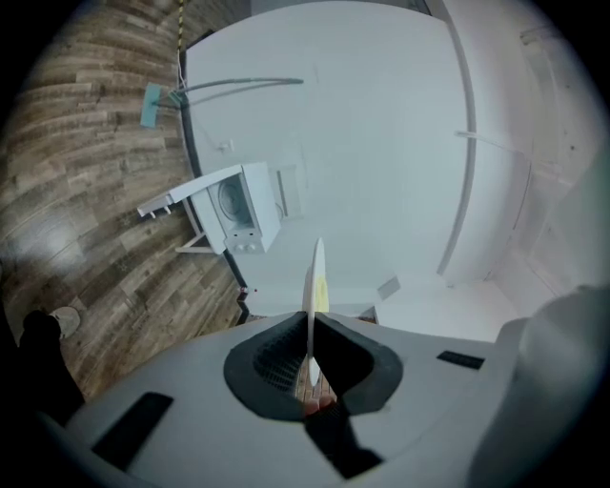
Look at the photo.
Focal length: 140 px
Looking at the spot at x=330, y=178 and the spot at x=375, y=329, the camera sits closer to the spot at x=375, y=329.
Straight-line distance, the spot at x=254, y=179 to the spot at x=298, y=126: 448 millimetres.
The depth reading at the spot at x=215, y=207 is 661 millimetres.
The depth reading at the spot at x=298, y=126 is 712 millimetres.
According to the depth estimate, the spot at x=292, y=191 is 885 millimetres from the camera.
